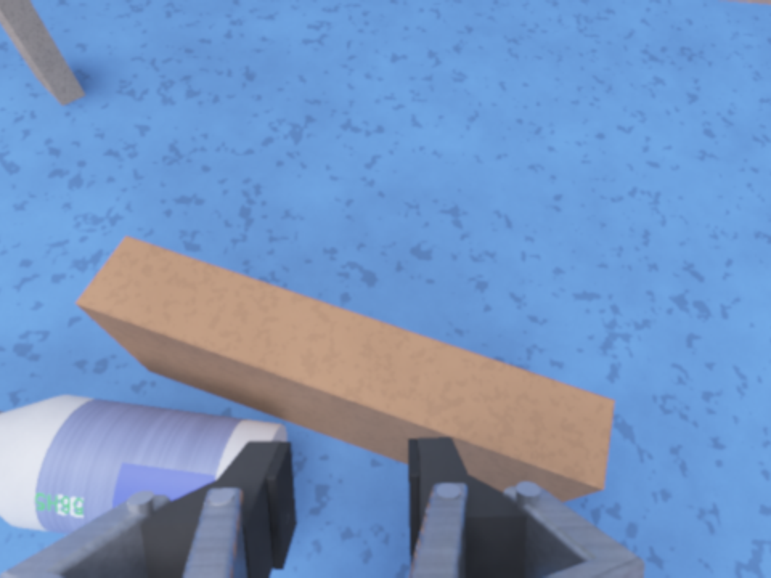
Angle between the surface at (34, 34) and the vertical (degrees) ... 0°
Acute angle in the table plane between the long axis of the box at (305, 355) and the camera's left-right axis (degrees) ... 19°
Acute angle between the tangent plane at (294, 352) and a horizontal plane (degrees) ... 0°
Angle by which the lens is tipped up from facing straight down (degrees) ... 29°
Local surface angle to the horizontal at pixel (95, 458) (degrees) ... 1°
